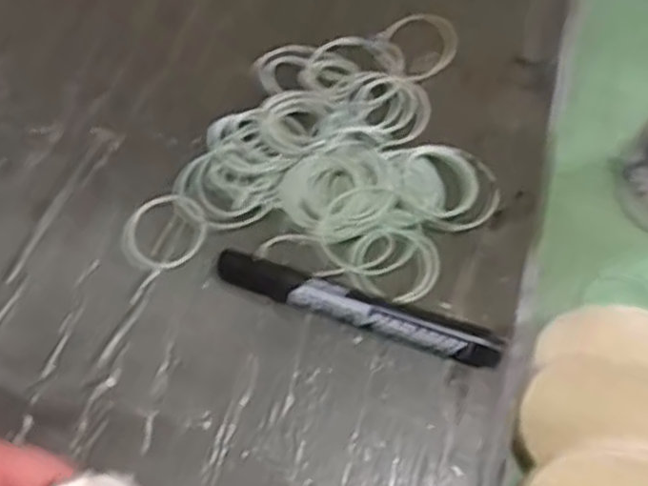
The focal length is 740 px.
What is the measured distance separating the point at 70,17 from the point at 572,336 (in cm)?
34.9

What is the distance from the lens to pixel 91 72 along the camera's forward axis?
44.0 cm

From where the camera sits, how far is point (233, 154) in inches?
15.87

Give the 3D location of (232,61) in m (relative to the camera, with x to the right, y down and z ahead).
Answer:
(-0.054, -0.108, 0.440)

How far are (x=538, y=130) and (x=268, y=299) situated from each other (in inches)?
6.97

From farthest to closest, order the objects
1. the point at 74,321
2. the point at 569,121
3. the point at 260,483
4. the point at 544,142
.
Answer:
the point at 569,121 → the point at 544,142 → the point at 74,321 → the point at 260,483

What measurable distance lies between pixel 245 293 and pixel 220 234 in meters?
0.04

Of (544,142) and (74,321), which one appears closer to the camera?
(74,321)

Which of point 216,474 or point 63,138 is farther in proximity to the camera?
point 63,138

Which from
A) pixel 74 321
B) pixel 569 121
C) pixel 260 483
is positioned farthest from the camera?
pixel 569 121

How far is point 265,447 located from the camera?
34.2 cm

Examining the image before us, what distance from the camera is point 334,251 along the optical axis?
0.38 meters

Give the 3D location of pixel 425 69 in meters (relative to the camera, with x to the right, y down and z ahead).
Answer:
(0.059, -0.100, 0.429)

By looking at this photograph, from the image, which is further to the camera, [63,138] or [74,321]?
[63,138]

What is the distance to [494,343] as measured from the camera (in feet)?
1.12

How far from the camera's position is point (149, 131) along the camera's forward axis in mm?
417

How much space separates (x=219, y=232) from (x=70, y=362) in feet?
0.32

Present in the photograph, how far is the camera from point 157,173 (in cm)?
40.3

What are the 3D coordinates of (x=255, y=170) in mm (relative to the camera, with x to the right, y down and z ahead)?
(-37, -39, 399)

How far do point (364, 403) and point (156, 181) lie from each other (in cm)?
16.3

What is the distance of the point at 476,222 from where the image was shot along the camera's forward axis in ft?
1.26

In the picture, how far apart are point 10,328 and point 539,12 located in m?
0.34

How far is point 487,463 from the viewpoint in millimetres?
334
